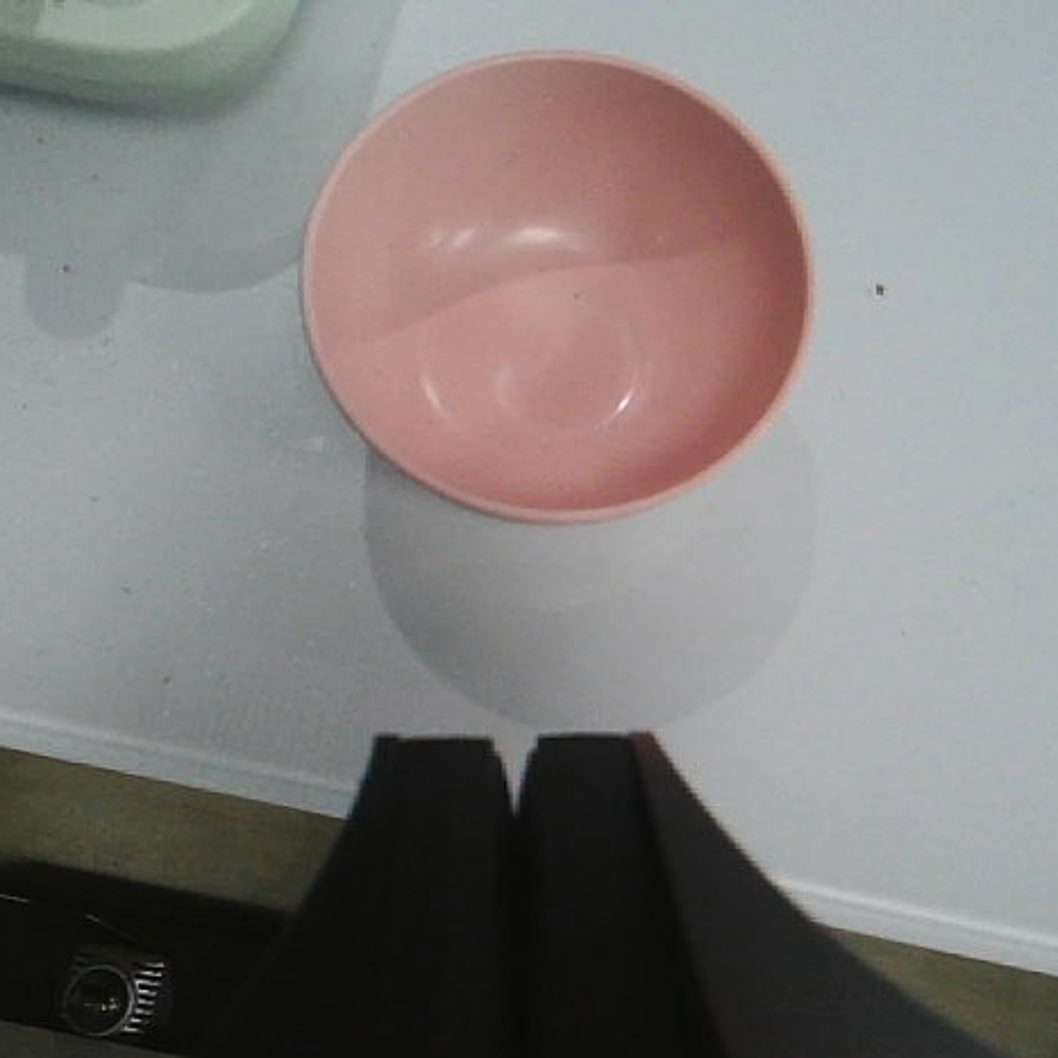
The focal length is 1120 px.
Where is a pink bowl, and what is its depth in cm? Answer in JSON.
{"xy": [559, 259], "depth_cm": 34.7}
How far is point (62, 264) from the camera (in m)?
0.35
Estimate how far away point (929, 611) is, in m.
0.33
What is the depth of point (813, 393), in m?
0.35
